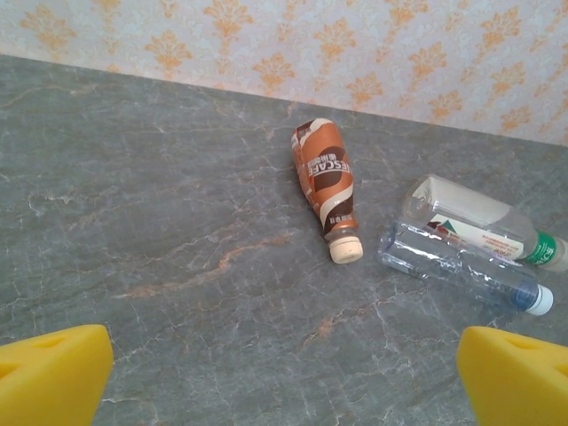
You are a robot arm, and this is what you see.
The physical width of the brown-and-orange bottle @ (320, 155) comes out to 5.0 centimetres.
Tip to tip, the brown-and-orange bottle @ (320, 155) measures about 16.7 centimetres.
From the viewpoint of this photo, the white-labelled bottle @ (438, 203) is 36.8 centimetres away.
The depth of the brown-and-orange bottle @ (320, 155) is 37.8 centimetres.
